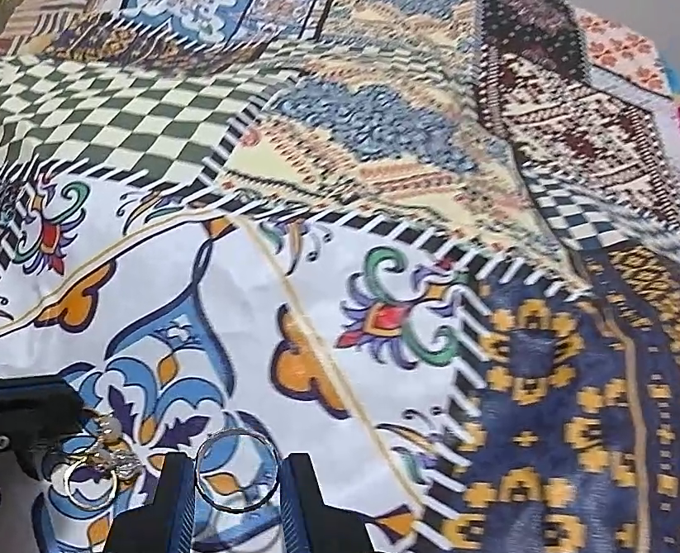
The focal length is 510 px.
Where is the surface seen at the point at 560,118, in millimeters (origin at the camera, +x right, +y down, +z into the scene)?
(234, -166, 479)

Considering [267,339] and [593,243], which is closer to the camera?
[267,339]

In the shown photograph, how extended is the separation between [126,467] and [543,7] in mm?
692

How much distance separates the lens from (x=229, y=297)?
175mm

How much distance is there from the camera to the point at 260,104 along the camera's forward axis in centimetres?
25.3

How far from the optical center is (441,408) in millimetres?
167

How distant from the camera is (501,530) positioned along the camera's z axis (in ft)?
0.423

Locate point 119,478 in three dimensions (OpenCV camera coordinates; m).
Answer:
(-0.071, 0.066, 0.147)

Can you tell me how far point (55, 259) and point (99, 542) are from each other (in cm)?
11.2

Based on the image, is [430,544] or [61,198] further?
[61,198]

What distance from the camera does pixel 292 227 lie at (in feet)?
0.626

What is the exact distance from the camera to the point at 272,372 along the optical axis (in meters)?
0.168

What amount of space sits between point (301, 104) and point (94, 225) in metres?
0.133

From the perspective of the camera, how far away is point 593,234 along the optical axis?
27.3 centimetres

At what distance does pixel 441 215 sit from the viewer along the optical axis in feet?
0.693

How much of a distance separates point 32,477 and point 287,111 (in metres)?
0.208

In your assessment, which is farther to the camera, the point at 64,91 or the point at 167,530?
the point at 64,91

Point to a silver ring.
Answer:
(238,470)
